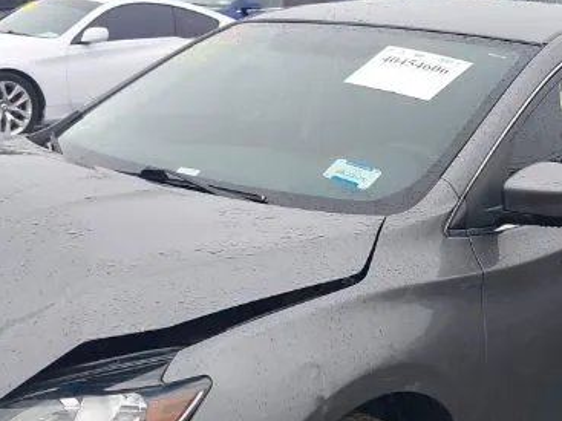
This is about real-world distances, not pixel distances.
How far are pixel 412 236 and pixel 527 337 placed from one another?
1.75 feet

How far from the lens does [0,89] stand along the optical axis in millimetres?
10345

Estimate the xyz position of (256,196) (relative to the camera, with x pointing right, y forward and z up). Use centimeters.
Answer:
(-7, 297, 4)

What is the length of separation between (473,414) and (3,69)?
27.5 feet

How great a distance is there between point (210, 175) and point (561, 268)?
1.09 m

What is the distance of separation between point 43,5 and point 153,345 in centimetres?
990

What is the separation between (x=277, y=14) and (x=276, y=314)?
6.61 ft

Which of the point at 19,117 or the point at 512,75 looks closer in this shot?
the point at 512,75

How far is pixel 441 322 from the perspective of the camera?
2684 millimetres

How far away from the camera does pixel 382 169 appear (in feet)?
9.83

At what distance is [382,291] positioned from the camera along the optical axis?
2581 mm

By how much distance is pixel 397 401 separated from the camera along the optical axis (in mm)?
2713

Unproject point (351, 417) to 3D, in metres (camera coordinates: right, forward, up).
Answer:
(0.18, 2.55, -0.52)

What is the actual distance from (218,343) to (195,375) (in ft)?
0.34

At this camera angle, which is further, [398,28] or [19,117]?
[19,117]

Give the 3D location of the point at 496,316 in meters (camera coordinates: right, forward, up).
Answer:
(0.60, 2.86, -0.30)

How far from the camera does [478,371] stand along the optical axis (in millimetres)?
2802

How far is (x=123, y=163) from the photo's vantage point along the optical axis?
330 cm

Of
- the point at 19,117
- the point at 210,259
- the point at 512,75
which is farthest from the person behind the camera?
the point at 19,117

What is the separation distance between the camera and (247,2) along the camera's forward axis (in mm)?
15625

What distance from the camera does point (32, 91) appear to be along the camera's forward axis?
1049cm

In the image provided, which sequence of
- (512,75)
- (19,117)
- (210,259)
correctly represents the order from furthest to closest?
1. (19,117)
2. (512,75)
3. (210,259)

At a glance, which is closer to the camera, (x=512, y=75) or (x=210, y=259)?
(x=210, y=259)
